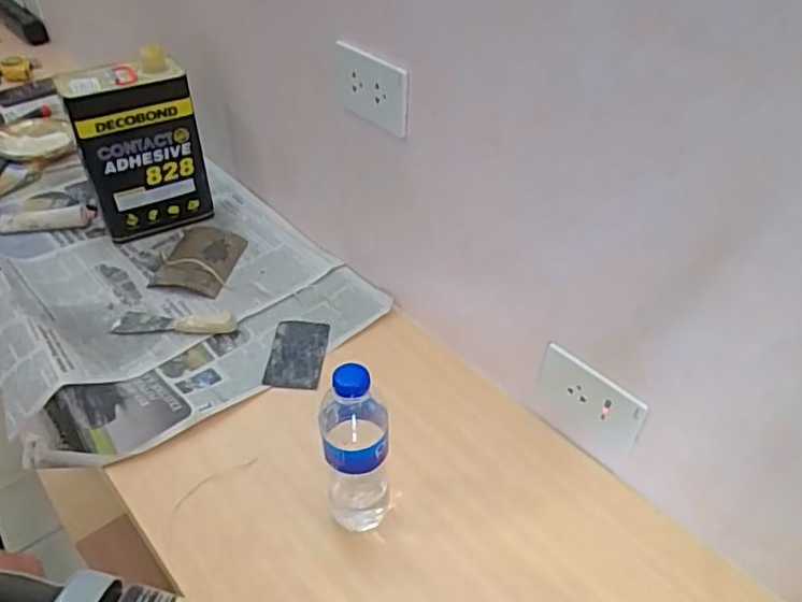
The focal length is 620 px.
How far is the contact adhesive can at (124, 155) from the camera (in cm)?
93.2
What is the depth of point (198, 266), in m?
0.926
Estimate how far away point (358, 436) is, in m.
0.556
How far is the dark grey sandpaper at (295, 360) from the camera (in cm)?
81.3
